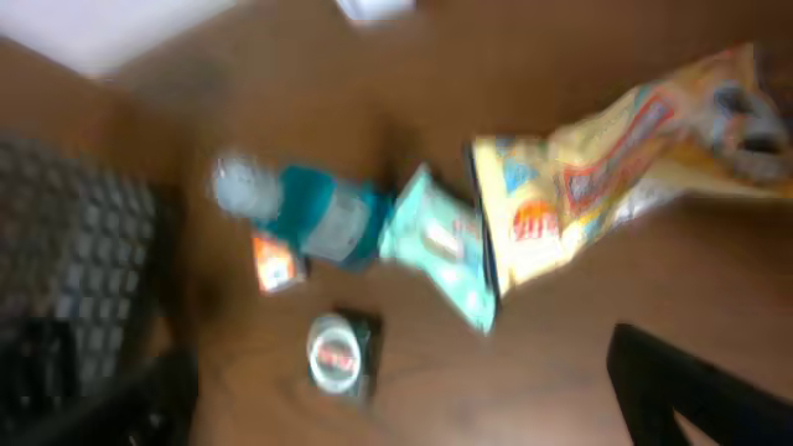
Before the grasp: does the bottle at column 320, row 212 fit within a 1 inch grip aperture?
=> No
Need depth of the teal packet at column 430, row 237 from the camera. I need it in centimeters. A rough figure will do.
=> 33 centimeters
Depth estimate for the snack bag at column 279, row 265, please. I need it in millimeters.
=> 415 millimeters
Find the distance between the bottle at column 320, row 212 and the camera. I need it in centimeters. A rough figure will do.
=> 31 centimeters
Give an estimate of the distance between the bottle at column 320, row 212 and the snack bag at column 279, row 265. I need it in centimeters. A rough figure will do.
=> 13 centimeters
